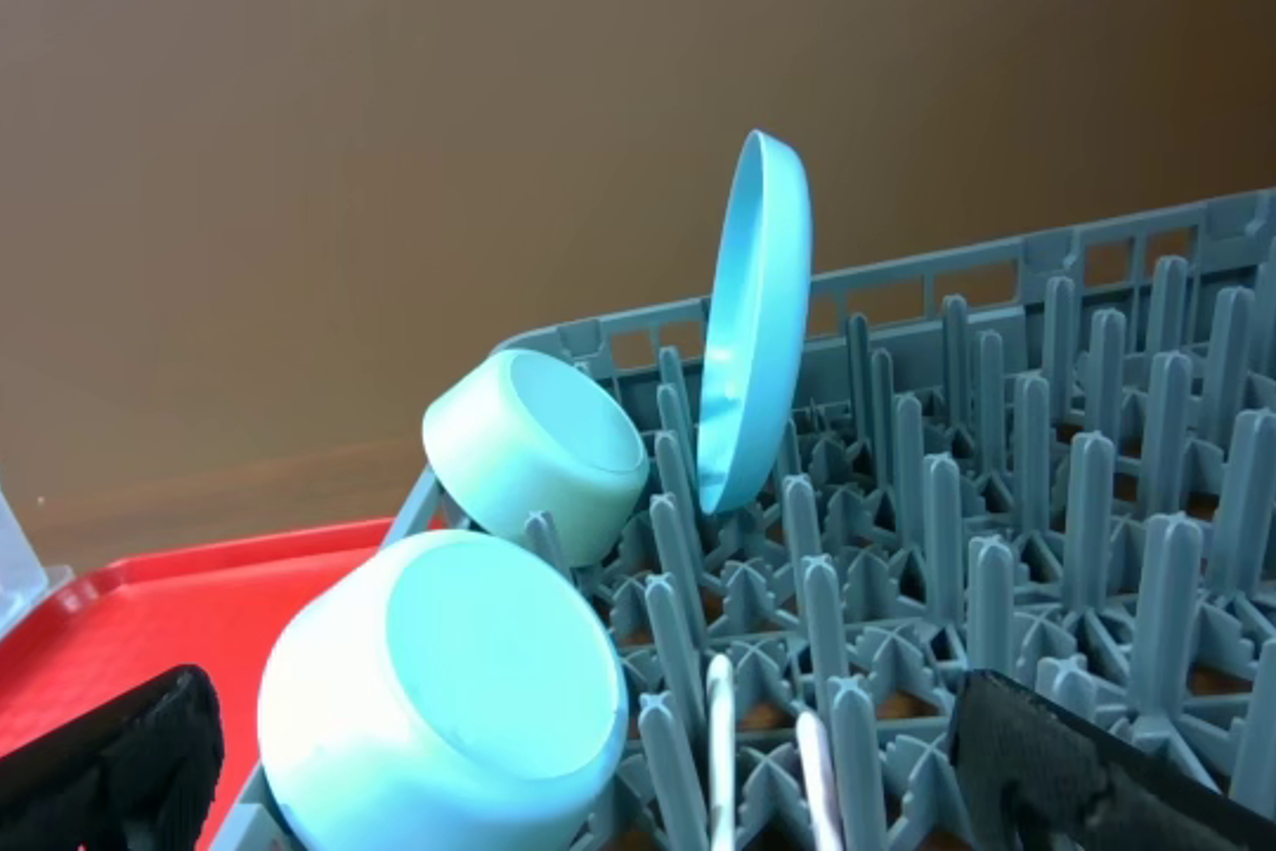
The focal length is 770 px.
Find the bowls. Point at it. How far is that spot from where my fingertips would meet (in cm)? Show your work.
Where the fingertips would meet: at (584, 705), depth: about 9.5 cm
Bowls: at (447, 684), depth: about 21.0 cm
Ahead = object depth - fingertip depth = 21.0 - 9.5 = 11.5 cm
Right of the fingertips: about -3.8 cm
Down from the fingertips: about 3.7 cm
Total distance = sqrt(ahead^2 + right^2 + down^2) = sqrt(11.5^2 + (-3.8)^2 + 3.7^2) = 12.7 cm
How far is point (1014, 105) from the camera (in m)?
0.518
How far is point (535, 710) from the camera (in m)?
0.222
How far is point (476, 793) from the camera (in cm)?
19.5
